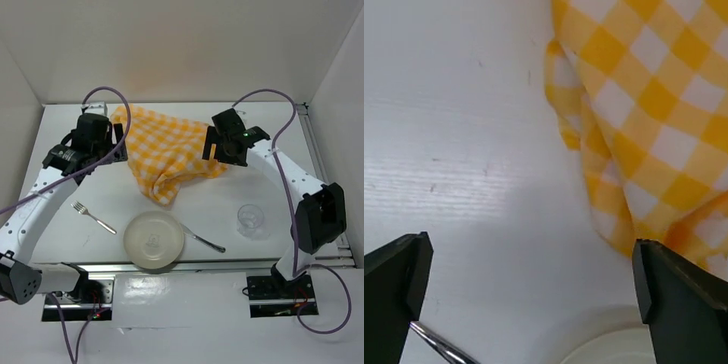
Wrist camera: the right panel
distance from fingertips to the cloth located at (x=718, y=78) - 23.4 cm.
